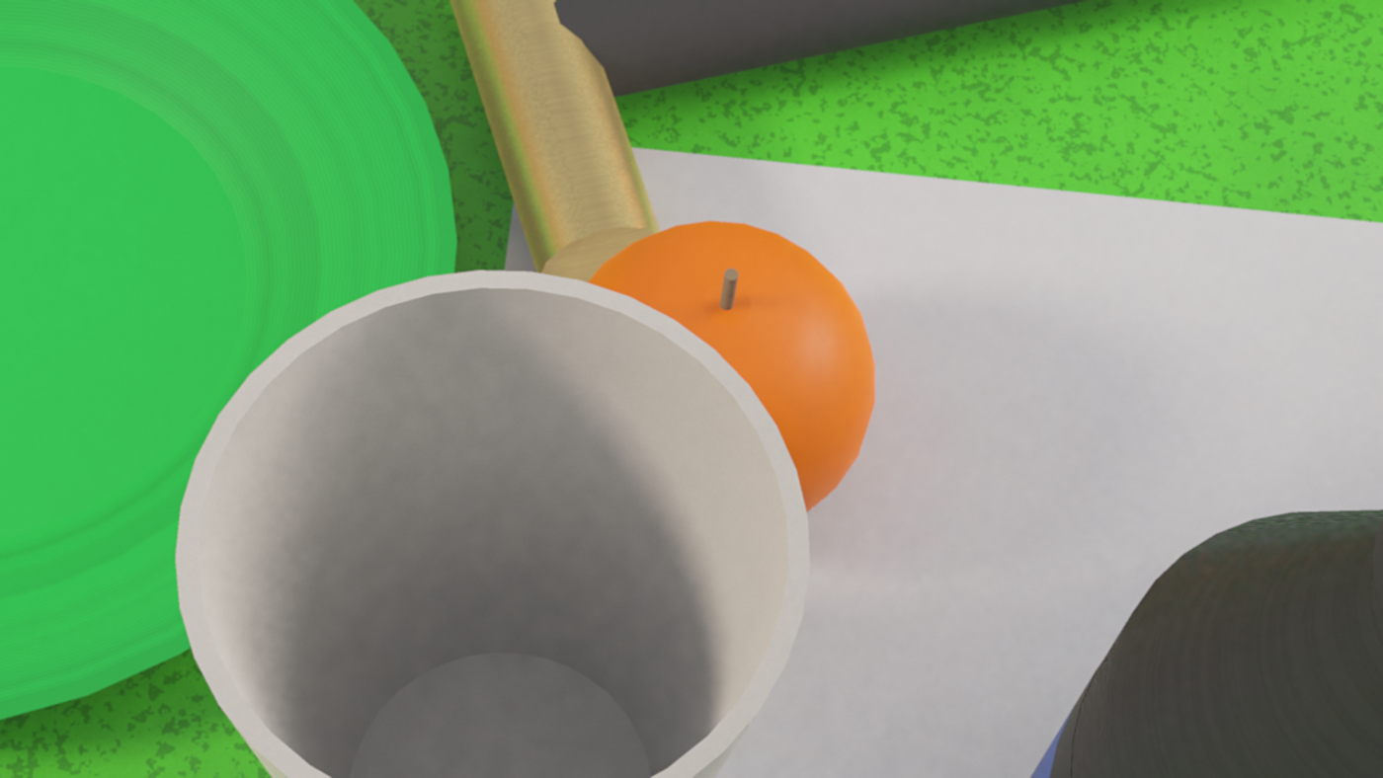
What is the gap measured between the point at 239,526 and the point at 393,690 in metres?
0.093

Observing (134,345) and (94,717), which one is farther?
(134,345)

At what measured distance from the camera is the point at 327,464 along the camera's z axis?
33.9cm

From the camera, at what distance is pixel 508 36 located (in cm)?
45.6

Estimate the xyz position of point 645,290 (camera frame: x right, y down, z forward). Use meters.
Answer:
(-0.008, -0.018, 0.395)

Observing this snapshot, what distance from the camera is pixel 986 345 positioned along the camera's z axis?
1.498ft

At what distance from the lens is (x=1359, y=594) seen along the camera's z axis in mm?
237

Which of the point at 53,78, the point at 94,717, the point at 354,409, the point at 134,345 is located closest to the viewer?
the point at 354,409

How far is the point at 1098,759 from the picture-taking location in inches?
10.72

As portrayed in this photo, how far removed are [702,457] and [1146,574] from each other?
13.5 cm

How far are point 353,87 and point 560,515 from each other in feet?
0.433

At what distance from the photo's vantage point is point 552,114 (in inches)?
17.52

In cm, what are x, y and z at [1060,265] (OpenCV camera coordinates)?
(7.9, -2.6, 46.8)

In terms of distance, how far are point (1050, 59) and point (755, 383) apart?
5.92 inches

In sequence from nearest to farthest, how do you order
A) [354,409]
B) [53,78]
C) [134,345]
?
[354,409]
[134,345]
[53,78]

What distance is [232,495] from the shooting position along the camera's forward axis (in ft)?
1.031

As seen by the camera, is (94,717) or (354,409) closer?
(354,409)

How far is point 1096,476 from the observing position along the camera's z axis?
0.443 metres

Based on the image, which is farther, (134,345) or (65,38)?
(65,38)

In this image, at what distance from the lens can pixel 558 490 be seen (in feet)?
1.198

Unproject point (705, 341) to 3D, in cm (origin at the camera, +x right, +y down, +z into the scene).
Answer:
(0.3, -0.8, 38.8)

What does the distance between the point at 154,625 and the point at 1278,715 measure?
0.732ft

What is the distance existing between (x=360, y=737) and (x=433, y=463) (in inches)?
2.73
